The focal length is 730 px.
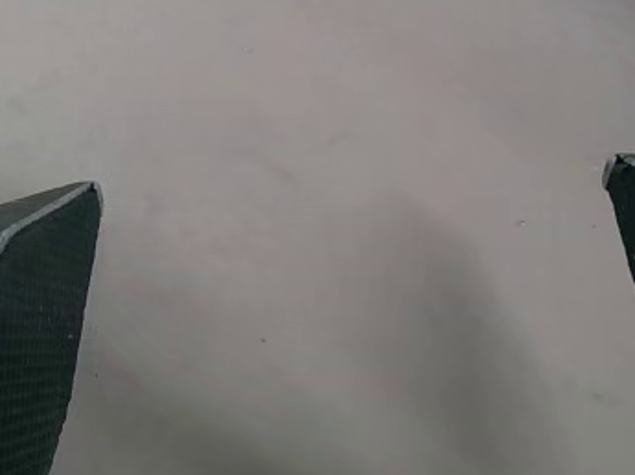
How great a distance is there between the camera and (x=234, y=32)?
15.6 cm

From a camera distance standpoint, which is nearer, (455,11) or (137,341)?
(137,341)

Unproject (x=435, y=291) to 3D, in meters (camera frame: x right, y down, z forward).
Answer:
(0.020, 0.009, 0.130)

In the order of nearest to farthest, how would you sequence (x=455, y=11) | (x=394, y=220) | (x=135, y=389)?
(x=135, y=389)
(x=394, y=220)
(x=455, y=11)

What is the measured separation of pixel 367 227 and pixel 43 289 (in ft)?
0.222

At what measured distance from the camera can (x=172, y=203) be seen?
0.428 feet

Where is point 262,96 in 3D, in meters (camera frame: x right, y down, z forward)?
(-0.011, -0.029, 0.147)

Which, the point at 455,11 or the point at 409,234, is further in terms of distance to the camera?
the point at 455,11

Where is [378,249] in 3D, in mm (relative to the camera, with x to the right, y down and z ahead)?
(11, 2, 133)

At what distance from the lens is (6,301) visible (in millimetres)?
71

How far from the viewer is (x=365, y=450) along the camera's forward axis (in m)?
0.114

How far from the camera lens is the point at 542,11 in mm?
175

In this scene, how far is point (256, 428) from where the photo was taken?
0.112 metres

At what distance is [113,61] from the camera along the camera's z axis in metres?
0.146

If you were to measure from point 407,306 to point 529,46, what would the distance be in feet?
0.249

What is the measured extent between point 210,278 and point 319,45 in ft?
0.204

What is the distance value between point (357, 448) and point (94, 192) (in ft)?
0.179

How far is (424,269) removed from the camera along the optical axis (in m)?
0.131

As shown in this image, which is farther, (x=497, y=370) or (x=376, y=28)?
(x=376, y=28)

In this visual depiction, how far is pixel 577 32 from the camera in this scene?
0.566 ft

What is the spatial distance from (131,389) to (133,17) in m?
0.083

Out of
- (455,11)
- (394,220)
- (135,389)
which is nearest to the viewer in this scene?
(135,389)

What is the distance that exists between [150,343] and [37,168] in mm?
40
